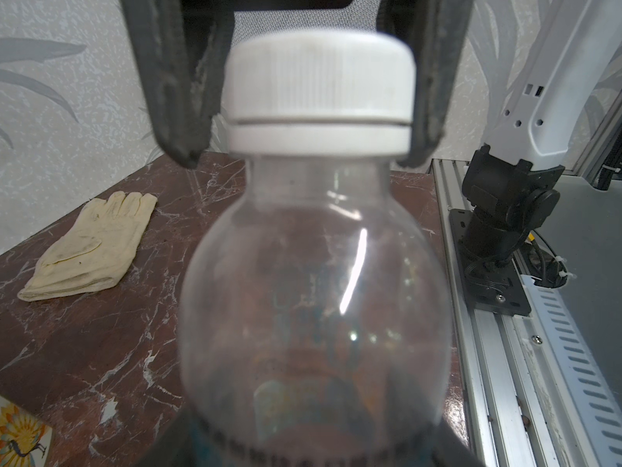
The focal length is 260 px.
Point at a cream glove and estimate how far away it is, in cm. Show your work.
Location: (84, 263)
Opposite edges: (55, 297), (142, 195)
Apparent span = √((142 − 55)² + (297 − 195)²) = 134 px
Real span ≈ 22.8 cm
Distance from the camera = focal length × real span ÷ apparent span = 260 × 22.8 ÷ 134 = 44.2 cm
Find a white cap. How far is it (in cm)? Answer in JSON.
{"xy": [320, 88], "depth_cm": 4.7}
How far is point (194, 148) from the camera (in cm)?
6.9
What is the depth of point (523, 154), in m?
0.28
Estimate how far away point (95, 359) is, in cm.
30.1
